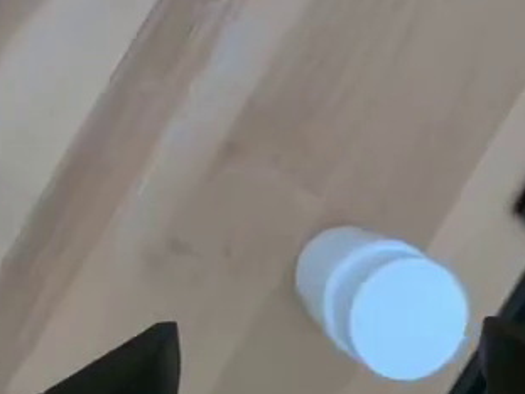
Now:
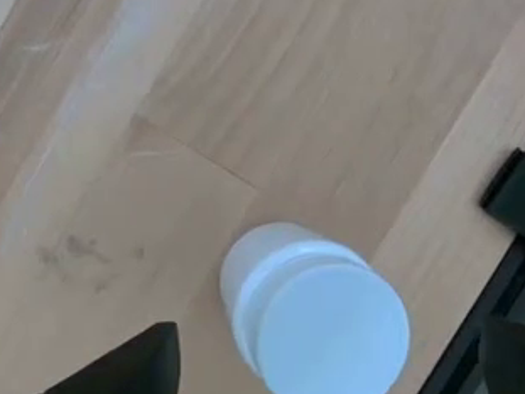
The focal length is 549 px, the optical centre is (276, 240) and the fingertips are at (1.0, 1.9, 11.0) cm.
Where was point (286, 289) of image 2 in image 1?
[375, 277]
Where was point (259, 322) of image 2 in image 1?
[350, 304]
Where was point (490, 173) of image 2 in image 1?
[523, 183]
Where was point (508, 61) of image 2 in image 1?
out of view
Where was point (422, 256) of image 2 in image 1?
[467, 253]
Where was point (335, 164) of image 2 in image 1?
[391, 175]
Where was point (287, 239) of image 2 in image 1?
[357, 239]
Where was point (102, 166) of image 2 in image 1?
[197, 183]
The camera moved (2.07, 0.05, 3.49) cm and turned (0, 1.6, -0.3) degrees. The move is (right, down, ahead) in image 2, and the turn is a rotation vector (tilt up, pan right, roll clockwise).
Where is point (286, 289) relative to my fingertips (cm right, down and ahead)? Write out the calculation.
Same point in image 1: (375, 277)
Lens distortion: small
Without the rotation = (375, 277) rotated by (0, -1.6, 0.3) degrees = (359, 277)
Shift in x = 359 − 286 = 73 px
Pixels from centre = 359 − 276 = 83 px
Depth = (focal length × move right − pixels from centre × move ahead) / shift = (549 × 2.07 − 83 × 3.49) / 73 = (1136.43 − 289.67) / 73 = 846.76 / 73 = 11.6 cm
Right of the camera = (x − centre x) × depth / focal length = (286 − 276) × 11.6 / 549 = 0.2 cm
Down from the camera = (y − centre y) × depth / focal length = (289 − 240) × 11.6 / 549 = 1.0 cm
From the fingertips = (right, down, depth) − fingertips = (0.2, 1.0, 11.6) − (1.0, 1.9, 11.0) = (-0.8, -0.9, 0.6) cm
Would closing now pinch that exact spot? maybe
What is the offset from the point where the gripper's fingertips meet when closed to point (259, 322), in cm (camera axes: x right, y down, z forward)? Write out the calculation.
Same point in image 1: (350, 304)
Lens distortion: small
Without the rotation = (350, 304) rotated by (0, -1.6, 0.3) degrees = (334, 304)
Shift in x = 334 − 259 = 75 px
Pixels from centre = 334 − 276 = 58 px
Depth = (focal length × move right − pixels from centre × move ahead) / shift = (549 × 2.07 − 58 × 3.49) / 75 = (1136.43 − 202.42) / 75 = 934.01 / 75 = 12.5 cm
Right of the camera = (x − centre x) × depth / focal length = (259 − 276) × 12.5 / 549 = -0.4 cm
Down from the camera = (y − centre y) × depth / focal length = (322 − 240) × 12.5 / 549 = 1.9 cm
From the fingertips = (right, down, depth) − fingertips = (-0.4, 1.9, 12.5) − (1.0, 1.9, 11.0) = (-1.4, 0.0, 1.5) cm
Would closing now pinch that exact spot? maybe
